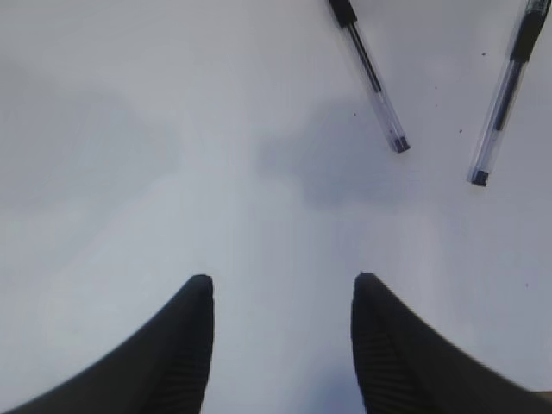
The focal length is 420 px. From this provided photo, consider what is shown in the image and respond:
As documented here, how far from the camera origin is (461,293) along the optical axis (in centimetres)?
27.5

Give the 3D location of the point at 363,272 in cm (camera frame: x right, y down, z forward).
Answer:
(5.5, 5.0, 26.7)

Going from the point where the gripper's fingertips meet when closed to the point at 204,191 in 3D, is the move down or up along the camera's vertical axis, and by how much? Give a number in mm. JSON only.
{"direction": "up", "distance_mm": 32}

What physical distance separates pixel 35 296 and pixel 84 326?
0.107ft

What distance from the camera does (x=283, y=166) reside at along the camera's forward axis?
0.26m

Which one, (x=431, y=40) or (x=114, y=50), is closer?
(x=114, y=50)

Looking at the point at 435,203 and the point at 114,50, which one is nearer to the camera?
the point at 114,50

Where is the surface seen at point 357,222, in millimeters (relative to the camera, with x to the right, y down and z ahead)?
(51, 19, 267)

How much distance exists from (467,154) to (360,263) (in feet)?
0.32

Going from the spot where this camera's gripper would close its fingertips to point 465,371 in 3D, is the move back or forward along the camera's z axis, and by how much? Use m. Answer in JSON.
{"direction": "back", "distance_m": 0.047}

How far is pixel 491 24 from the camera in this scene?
273mm

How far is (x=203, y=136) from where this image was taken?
0.26 meters

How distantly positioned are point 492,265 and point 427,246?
1.81 inches

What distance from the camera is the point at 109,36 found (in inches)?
9.69

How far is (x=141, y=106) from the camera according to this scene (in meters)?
0.25

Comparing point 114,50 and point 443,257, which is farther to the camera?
point 443,257

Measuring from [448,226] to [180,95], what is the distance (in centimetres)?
18.6

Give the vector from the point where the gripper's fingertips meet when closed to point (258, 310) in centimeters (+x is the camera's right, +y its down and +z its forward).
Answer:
(-1.3, 4.0, 14.1)

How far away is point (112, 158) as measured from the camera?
0.25 meters

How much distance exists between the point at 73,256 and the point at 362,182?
0.18 metres

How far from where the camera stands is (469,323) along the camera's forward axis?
27.6 centimetres

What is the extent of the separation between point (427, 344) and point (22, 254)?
9.38 inches

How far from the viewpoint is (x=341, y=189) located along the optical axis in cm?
26.5

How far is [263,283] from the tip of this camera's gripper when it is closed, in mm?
143

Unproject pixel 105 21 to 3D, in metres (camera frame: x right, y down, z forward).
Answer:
(-0.098, -0.098, 0.246)
